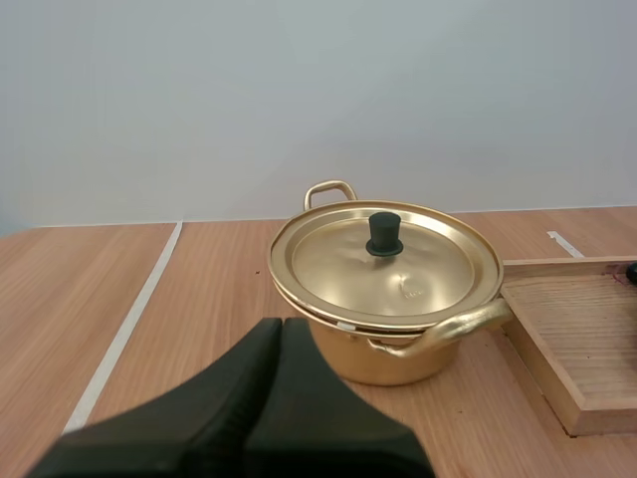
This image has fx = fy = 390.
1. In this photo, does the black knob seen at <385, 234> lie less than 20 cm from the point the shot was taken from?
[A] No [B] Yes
[A] No
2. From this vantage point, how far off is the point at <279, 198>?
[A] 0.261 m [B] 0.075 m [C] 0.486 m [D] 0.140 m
[C] 0.486 m
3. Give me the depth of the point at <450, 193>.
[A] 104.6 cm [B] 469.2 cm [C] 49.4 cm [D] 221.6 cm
[C] 49.4 cm
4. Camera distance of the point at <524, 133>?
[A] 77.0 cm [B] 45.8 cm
[B] 45.8 cm
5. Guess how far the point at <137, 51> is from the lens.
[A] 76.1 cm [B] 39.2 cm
[B] 39.2 cm
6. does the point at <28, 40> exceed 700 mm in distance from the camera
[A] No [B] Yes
[A] No
